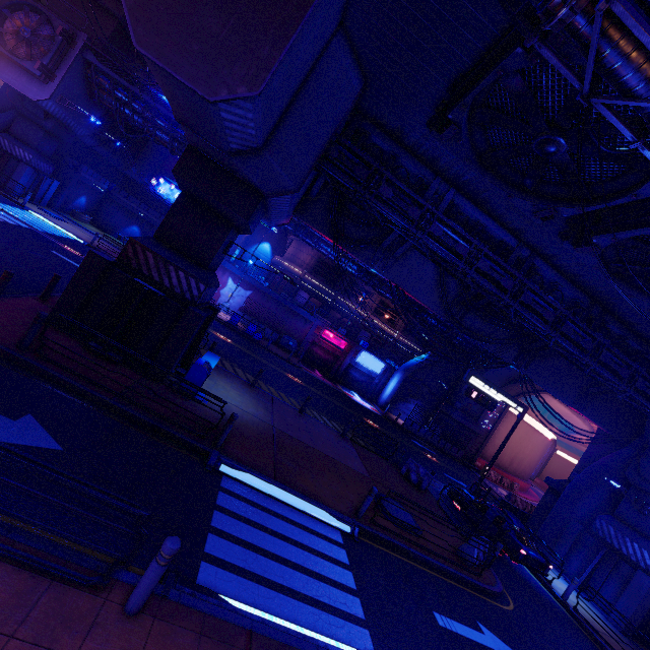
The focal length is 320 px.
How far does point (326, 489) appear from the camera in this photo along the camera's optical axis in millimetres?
10914

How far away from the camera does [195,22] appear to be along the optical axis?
22.0 feet

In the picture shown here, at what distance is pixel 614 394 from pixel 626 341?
3.28 metres

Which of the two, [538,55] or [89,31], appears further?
[89,31]

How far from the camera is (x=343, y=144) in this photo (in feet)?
40.5

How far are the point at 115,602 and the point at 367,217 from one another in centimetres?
1557

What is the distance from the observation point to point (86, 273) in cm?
1031

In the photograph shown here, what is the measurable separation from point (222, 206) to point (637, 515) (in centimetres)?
2490

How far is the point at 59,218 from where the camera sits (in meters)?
28.4

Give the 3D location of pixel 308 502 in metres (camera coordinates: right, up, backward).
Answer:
(-0.49, -5.17, -9.48)

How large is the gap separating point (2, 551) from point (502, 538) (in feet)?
56.3

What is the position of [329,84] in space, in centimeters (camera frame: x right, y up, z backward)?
(15, 781, -1056)

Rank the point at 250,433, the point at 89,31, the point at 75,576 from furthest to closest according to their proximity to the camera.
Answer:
the point at 89,31
the point at 250,433
the point at 75,576

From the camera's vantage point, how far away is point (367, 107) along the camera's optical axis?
12.7 meters

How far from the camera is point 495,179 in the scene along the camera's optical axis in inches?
420

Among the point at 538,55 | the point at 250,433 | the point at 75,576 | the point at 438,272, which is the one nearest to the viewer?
the point at 75,576

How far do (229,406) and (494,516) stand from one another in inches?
528

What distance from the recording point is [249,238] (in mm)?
52844

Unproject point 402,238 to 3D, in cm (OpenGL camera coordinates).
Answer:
(403, 450, -1684)

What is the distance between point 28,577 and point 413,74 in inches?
554

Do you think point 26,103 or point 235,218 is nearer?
point 235,218

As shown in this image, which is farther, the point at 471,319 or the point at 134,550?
the point at 471,319

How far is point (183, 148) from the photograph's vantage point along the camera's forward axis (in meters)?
28.2
